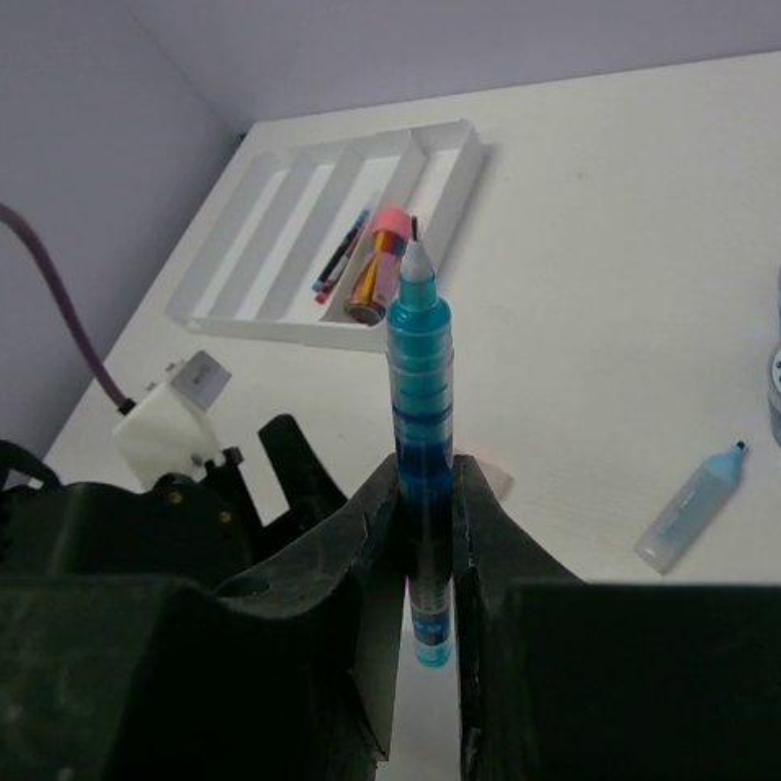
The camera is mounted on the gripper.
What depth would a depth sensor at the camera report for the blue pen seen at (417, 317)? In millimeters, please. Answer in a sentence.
Its depth is about 90 mm.

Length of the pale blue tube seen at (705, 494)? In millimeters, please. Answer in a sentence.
It's about 102 mm long.

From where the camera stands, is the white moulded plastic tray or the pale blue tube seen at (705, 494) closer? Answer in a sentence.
The nearer one is the pale blue tube.

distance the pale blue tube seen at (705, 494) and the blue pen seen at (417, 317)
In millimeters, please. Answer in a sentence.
I'd say 375 mm.

